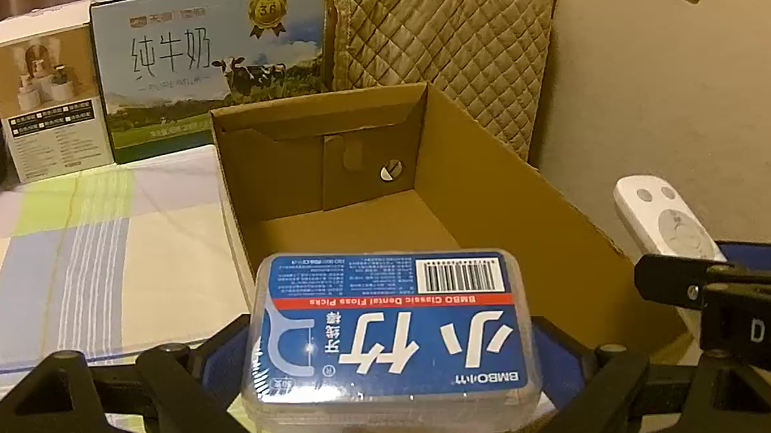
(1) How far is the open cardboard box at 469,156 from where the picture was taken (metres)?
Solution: 0.419 metres
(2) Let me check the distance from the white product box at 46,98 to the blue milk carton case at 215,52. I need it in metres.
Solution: 0.205 metres
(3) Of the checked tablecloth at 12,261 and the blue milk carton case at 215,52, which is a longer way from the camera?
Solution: the blue milk carton case
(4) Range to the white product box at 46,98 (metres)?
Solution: 0.431 metres
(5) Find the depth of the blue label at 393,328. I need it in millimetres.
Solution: 129 millimetres
